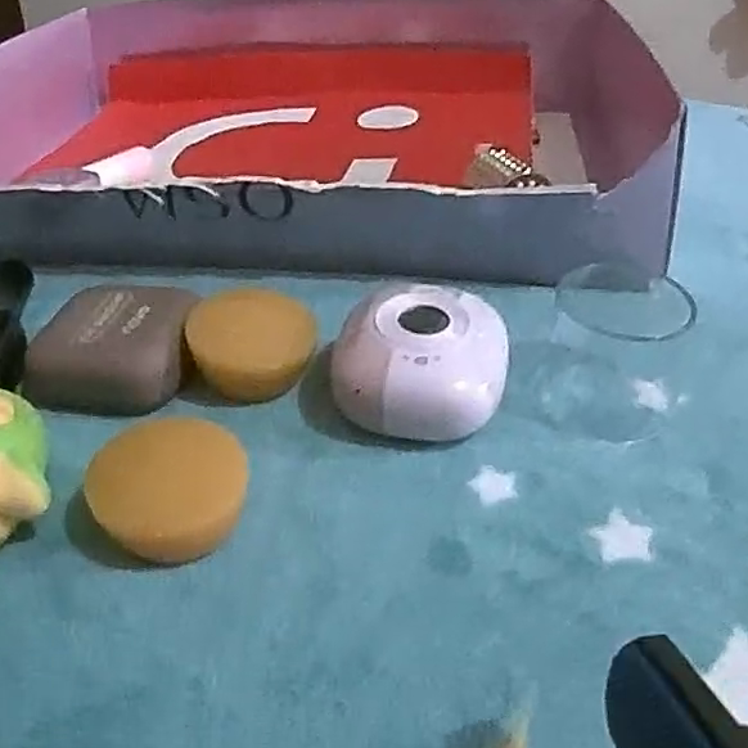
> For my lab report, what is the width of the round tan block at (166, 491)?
Roughly 4 centimetres
